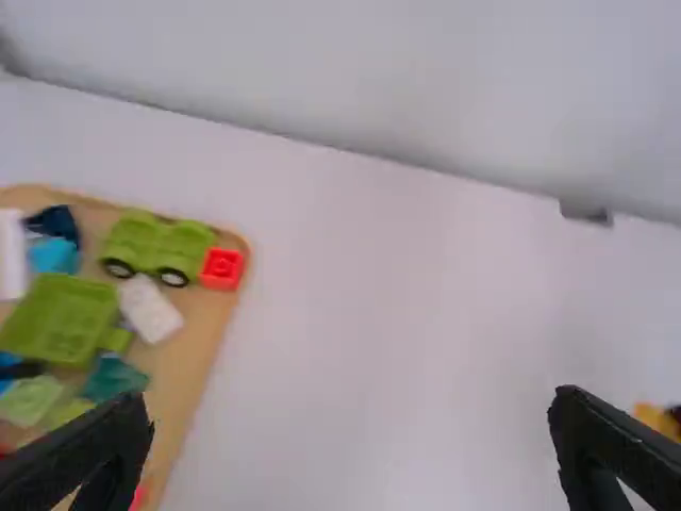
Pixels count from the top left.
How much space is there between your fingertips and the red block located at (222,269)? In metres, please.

The straight-line distance between the gripper tips and the red block located at (222,269) is 0.302 metres.

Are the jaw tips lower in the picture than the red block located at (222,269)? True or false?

True.

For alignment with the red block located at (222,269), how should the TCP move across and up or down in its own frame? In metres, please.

To center the red block located at (222,269) on the tool axis, the gripper moves 0.114 metres to the left and 0.100 metres down.

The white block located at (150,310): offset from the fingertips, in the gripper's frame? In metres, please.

The fingertips will meet the white block located at (150,310) after a gripper-frame move of 0.169 metres to the left, 0.120 metres down and 0.226 metres forward.

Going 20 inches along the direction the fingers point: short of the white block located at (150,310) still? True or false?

false

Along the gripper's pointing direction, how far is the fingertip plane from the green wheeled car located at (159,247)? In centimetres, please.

The remaining forward travel before the fingers are even with the green wheeled car located at (159,247) is 27.2 centimetres.

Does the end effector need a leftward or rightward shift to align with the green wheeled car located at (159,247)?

For alignment with the green wheeled car located at (159,247), the direction of travel is left.

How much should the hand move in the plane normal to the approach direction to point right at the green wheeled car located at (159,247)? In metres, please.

To line the gripper up with the green wheeled car located at (159,247) in its own frame, it should move 0.173 metres to the left and 0.083 metres down.

